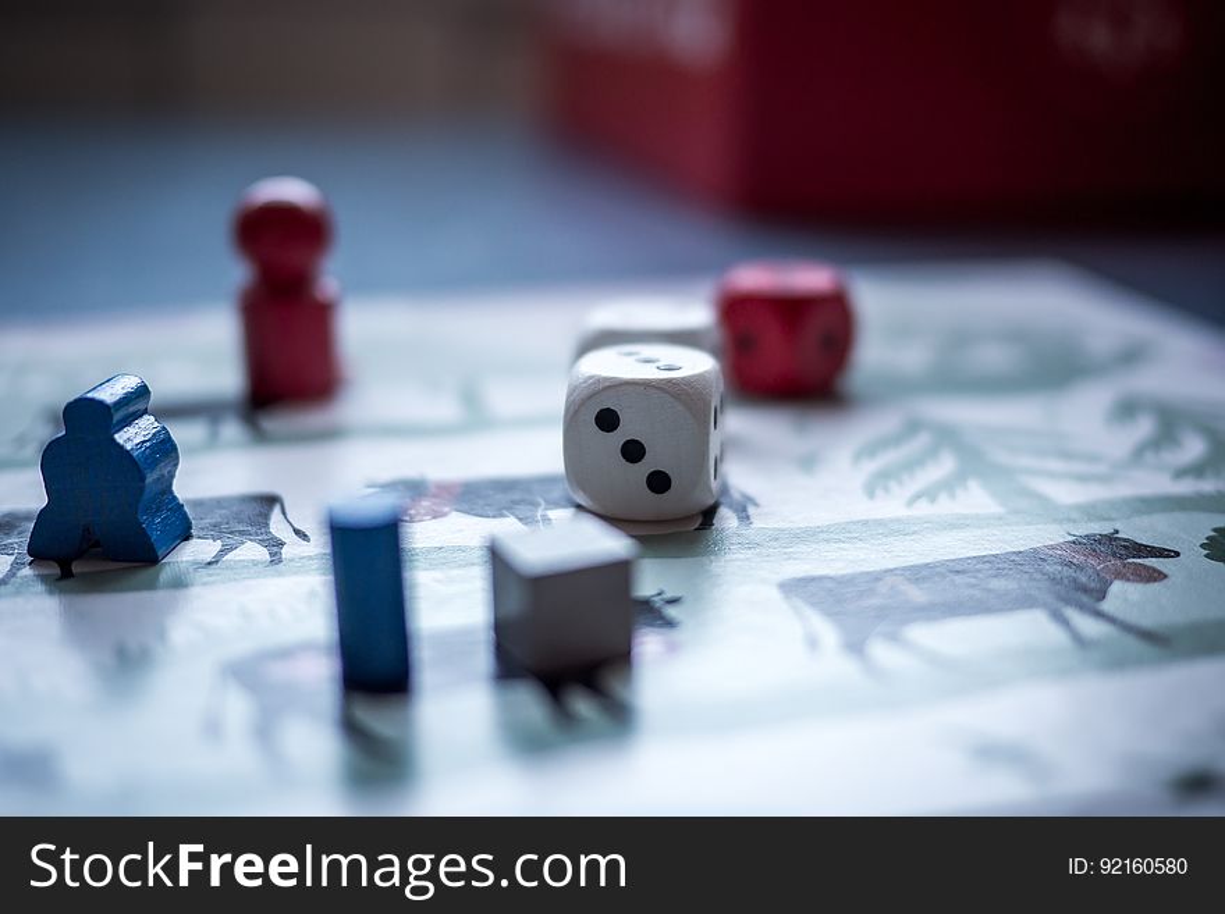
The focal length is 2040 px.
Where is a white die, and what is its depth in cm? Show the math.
Pixel: (643, 431)
Edges: (641, 519), (647, 344)
Apparent size = √((647 − 641)² + (519 − 344)²) = 175 px
Actual size ≈ 1.7 cm
Depth = focal length × actual size ÷ apparent size = 2040 × 1.7 ÷ 175 = 19.8 cm
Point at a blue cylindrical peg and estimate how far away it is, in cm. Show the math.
Pixel: (369, 593)
Edges: (362, 495), (377, 690)
Apparent size = √((377 − 362)² + (690 − 495)²) = 196 px
Actual size ≈ 1.6 cm
Depth = focal length × actual size ÷ apparent size = 2040 × 1.6 ÷ 196 = 16.7 cm
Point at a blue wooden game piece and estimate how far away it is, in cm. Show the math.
Pixel: (110, 480)
Edges: (102, 552), (124, 374)
Apparent size = √((124 − 102)² + (552 − 374)²) = 179 px
Actual size ≈ 1.7 cm
Depth = focal length × actual size ÷ apparent size = 2040 × 1.7 ÷ 179 = 19.4 cm
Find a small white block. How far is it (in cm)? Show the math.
Pixel: (564, 594)
Edges: (544, 674), (582, 515)
Apparent size = √((582 − 544)² + (674 − 515)²) = 163 px
Actual size ≈ 1.4 cm
Depth = focal length × actual size ÷ apparent size = 2040 × 1.4 ÷ 163 = 17.5 cm
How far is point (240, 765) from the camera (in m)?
0.16
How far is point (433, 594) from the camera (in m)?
0.18
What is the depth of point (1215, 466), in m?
0.22
